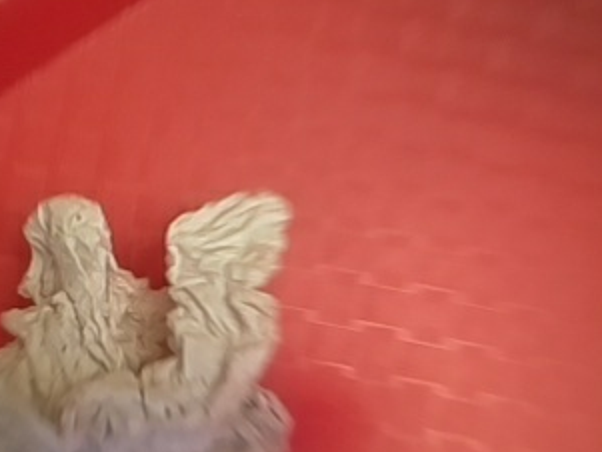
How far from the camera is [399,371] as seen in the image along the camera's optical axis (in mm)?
124

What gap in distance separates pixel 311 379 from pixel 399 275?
0.025m

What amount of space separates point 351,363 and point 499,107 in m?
0.056

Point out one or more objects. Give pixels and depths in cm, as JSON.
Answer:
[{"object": "white paper", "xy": [121, 409], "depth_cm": 8.2}]

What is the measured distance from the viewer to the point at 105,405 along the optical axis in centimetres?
8.2

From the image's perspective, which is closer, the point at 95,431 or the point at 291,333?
the point at 95,431

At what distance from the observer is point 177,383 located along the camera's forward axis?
0.086 m

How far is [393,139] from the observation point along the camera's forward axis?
0.430 ft

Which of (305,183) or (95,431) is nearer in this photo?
(95,431)

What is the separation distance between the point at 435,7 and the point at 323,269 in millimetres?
54

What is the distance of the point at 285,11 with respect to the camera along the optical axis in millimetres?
130

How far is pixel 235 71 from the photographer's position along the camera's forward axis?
126mm

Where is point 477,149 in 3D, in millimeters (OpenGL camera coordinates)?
(32, 14, -134)

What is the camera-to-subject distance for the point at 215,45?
0.415 feet

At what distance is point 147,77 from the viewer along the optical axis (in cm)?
12.3

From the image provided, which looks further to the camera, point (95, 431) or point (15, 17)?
point (15, 17)

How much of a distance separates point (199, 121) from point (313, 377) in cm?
5.1

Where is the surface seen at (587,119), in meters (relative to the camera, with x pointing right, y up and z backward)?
(0.054, 0.020, -0.140)
